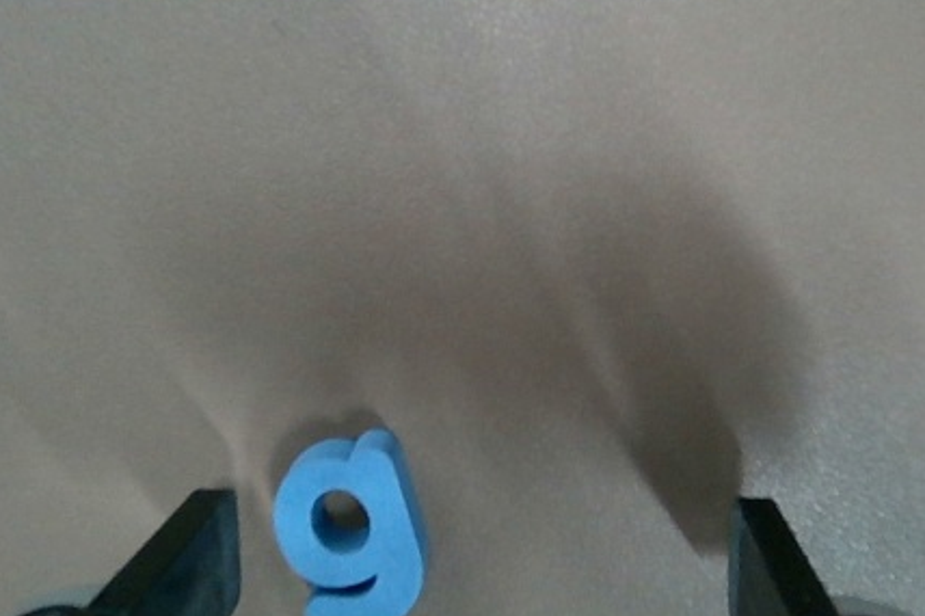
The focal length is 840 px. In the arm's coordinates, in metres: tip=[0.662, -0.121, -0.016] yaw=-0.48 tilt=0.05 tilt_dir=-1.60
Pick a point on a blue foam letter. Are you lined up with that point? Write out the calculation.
Blue foam letter: at (366, 571)
Spot straight below the gripper: (485, 535)
Error right in the image ≈ -0.020 m
Error up in the image ≈ 0.003 m
Image right, in the arm's axes = (cos(yaw), sin(yaw)) = (cos(-0.48), sin(-0.48)) = (0.887, -0.462)
Image up, in the arm's axes = (-sin(yaw), cos(yaw)) = (0.462, 0.887)
Move = error right * image right + error up * image up = -0.020 * (0.887, -0.462) + 0.003 * (0.462, 0.887) = (-0.016, 0.012) m
Goal = tip + move = (0.662, -0.121) + (-0.016, 0.012) = (0.646, -0.109) m
Distance to move = sqrt((-0.016)^2 + 0.012^2) = 0.02000 m
Lined up (within 0.02 m)? 0.02000 >= 0.02, so no
